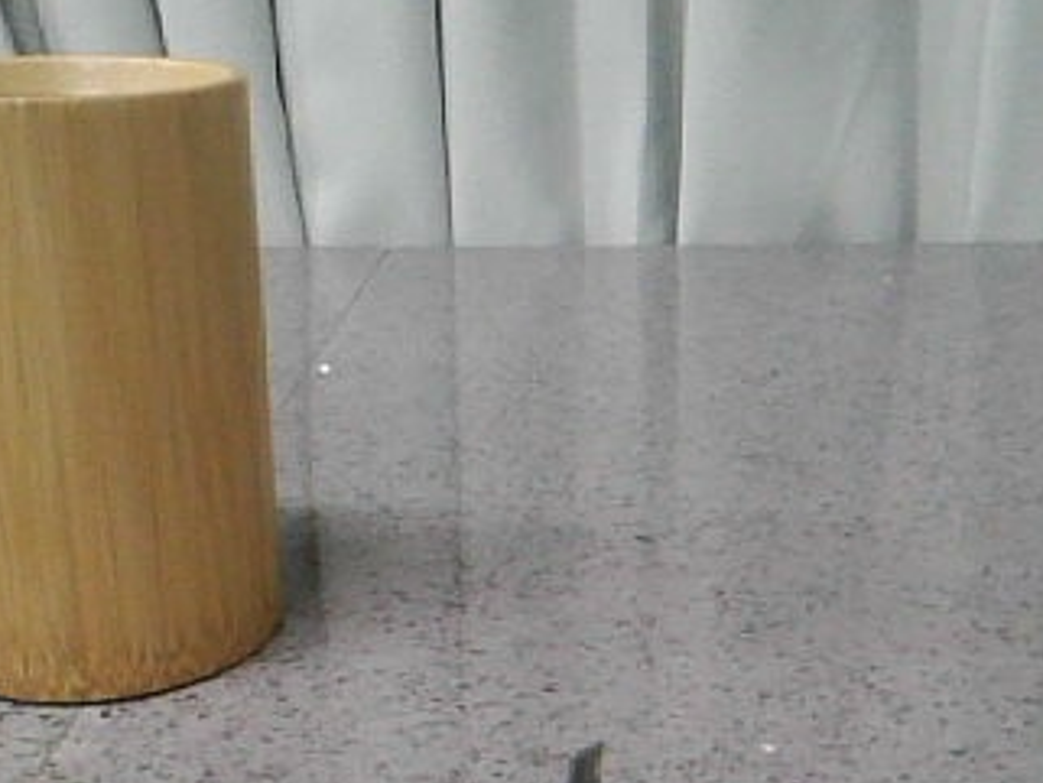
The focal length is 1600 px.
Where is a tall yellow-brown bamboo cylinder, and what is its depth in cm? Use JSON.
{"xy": [82, 365], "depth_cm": 32.4}
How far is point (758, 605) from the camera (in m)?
0.39
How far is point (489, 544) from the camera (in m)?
0.43
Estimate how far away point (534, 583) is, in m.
0.41
